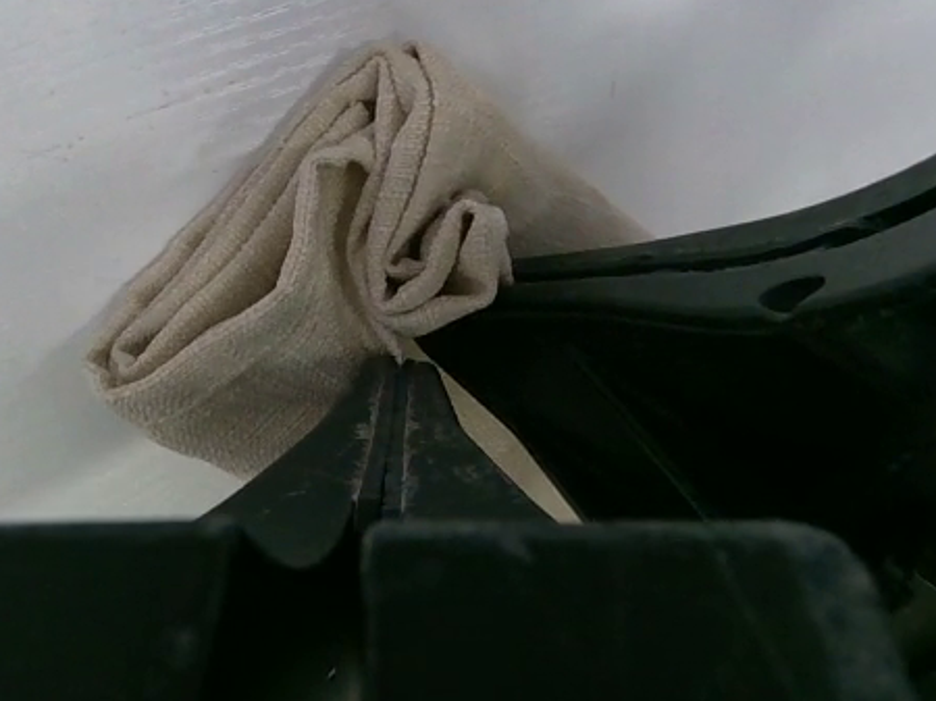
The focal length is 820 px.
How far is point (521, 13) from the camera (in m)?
0.165
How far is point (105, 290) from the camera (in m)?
0.146
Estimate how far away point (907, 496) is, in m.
0.099
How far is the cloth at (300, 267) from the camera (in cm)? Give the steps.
Real span ≈ 9.1 cm
Endpoints: (99, 388), (520, 135)
Apparent span = √((520 - 99)² + (388 - 135)²) = 491 px
Distance from the camera = focal length × real span / apparent span = 820 × 9.1 / 491 = 15.2 cm
